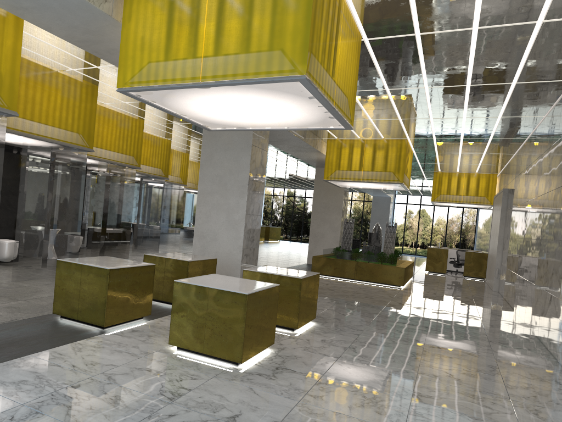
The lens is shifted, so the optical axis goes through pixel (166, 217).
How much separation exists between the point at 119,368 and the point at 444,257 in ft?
85.8

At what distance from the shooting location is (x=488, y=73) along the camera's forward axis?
10263mm

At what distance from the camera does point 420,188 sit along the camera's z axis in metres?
38.7

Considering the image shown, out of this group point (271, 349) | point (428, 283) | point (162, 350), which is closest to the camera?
point (162, 350)

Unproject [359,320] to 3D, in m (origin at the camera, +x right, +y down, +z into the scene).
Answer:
(4.71, 2.52, 11.52)

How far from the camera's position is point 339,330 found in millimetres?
10236

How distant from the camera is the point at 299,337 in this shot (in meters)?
9.32

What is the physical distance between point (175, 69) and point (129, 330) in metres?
4.68

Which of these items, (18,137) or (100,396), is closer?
(100,396)

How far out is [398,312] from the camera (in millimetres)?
13082

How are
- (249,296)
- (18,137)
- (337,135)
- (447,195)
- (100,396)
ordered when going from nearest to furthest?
(100,396), (249,296), (18,137), (337,135), (447,195)

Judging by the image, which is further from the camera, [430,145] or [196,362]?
[430,145]

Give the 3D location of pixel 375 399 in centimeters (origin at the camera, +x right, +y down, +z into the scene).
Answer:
(279, 244, 629)

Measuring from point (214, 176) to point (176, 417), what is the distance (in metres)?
9.56

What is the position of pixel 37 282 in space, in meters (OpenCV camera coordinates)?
(-3.51, 1.75, 12.68)

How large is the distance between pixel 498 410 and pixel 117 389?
5103mm

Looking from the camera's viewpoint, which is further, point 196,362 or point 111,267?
point 111,267

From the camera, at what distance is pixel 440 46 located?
9.04 meters

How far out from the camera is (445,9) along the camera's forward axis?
297 inches

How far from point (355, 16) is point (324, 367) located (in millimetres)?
6015

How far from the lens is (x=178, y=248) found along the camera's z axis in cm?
2829

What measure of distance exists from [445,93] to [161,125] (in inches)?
437

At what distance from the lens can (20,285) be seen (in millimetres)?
12069
